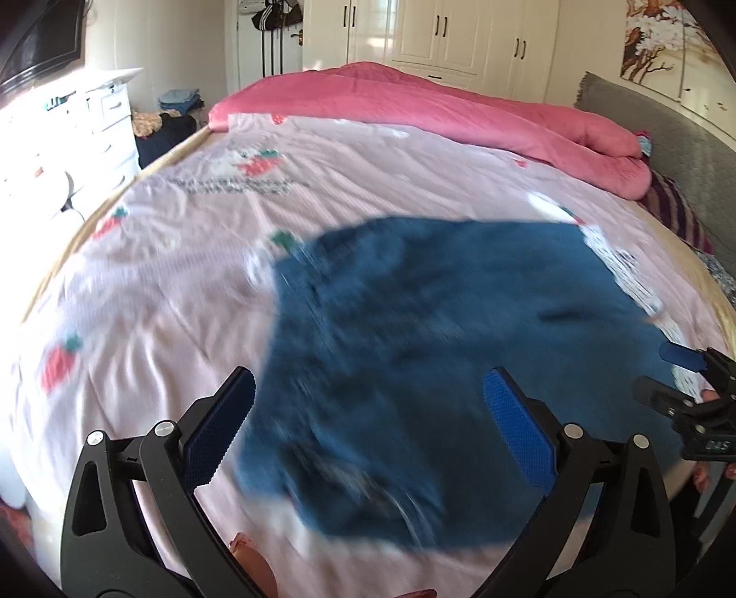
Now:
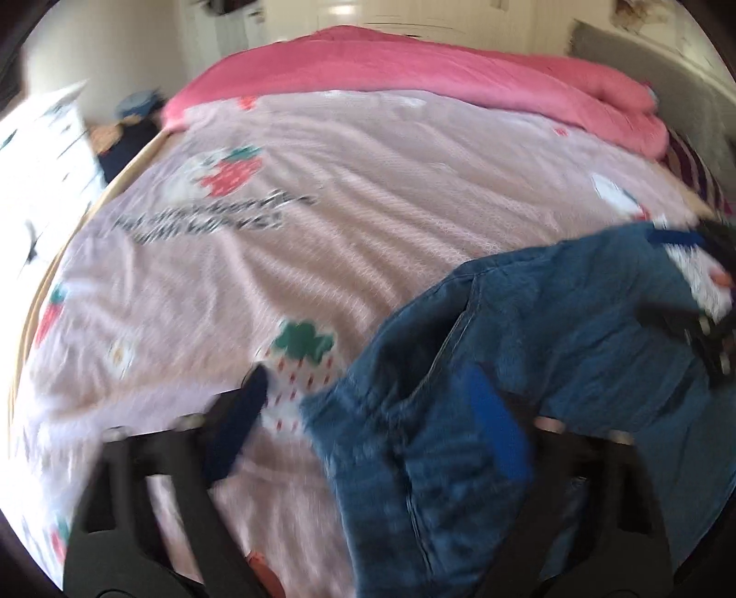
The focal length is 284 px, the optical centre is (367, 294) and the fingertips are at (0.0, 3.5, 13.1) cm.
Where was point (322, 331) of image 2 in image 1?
[296, 239]
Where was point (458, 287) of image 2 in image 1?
[372, 221]
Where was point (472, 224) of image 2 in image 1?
[403, 205]
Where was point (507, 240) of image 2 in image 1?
[423, 214]
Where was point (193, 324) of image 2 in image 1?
[223, 230]
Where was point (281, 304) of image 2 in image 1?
[277, 224]
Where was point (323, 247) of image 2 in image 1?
[308, 206]
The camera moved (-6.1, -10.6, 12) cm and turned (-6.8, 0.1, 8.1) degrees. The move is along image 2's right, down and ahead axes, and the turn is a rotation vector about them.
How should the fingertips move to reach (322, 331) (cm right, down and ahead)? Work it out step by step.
In image 1: (296, 239)
Lens distortion: small
With the camera's turn undone = (296, 239) rotated by (6.8, -0.1, -8.1) degrees = (284, 214)
Shift in y = 214 - 331 = -117 px
Pixels from centre = 214 - 294 = -80 px
Depth = (focal length * move down - pixels from centre * move ahead) / shift = (284 * (-10.6) - (-80) * 12) / (-117) = (-3010.4 - (-960)) / (-117) = -2050.4 / (-117) = 17.5 cm
Right of the camera = (x - centre x) * depth / focal length = (322 - 367) * 17.5 / 284 = -2.8 cm
Down from the camera = (y - centre y) * depth / focal length = (331 - 294) * 17.5 / 284 = 2.3 cm
Offset = (right, down, depth) - fingertips = (-2.8, 2.3, 17.5) - (0.0, 3.5, 13.1) = (-2.8, -1.2, 4.4) cm
If I closed now, would that point be between the fingertips? no
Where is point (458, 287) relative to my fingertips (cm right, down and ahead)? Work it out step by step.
In image 1: (372, 221)
Lens distortion: small
With the camera's turn undone = (372, 221) rotated by (6.8, -0.1, -8.1) degrees = (359, 184)
Shift in y = 184 - 287 = -103 px
Pixels from centre = 184 - 294 = -110 px
Depth = (focal length * move down - pixels from centre * move ahead) / shift = (284 * (-10.6) - (-110) * 12) / (-103) = (-3010.4 - (-1320)) / (-103) = -1690.4 / (-103) = 16.4 cm
Right of the camera: about 5.5 cm
Down from the camera: about -0.4 cm
Offset = (right, down, depth) - fingertips = (5.5, -0.4, 16.4) - (0.0, 3.5, 13.1) = (5.5, -3.9, 3.3) cm
If I closed now, would that point be between the fingertips? no
